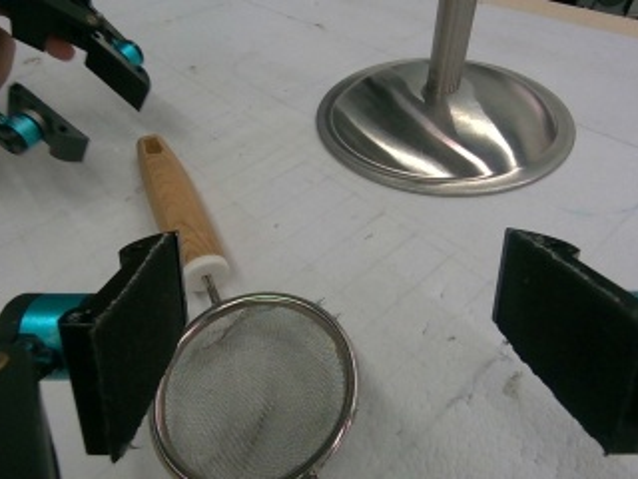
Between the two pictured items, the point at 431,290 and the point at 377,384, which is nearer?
the point at 377,384

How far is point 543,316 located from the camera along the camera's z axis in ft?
0.298

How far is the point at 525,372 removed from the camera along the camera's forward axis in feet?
0.503

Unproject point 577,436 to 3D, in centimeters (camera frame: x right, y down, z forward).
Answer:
(8.0, 6.1, 13.8)

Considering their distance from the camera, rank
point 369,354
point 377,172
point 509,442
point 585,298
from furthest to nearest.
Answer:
1. point 377,172
2. point 369,354
3. point 509,442
4. point 585,298

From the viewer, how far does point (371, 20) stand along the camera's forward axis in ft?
1.237

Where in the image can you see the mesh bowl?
(258, 386)

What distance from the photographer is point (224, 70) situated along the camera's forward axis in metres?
0.328

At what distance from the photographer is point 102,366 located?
0.064 metres

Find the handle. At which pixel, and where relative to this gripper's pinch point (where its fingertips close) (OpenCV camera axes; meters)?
(182, 210), offset (-0.063, -0.019, 0.077)

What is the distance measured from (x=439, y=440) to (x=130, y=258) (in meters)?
0.111

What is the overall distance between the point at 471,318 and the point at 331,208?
0.083 meters

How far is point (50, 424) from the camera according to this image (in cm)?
14.5

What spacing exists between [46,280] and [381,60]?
26.3 centimetres

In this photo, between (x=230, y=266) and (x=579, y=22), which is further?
(x=579, y=22)

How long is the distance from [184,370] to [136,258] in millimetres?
90

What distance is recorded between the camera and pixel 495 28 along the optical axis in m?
0.349

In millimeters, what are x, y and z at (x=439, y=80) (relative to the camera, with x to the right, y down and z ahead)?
(68, -90, 249)

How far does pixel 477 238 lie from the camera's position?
7.77 inches
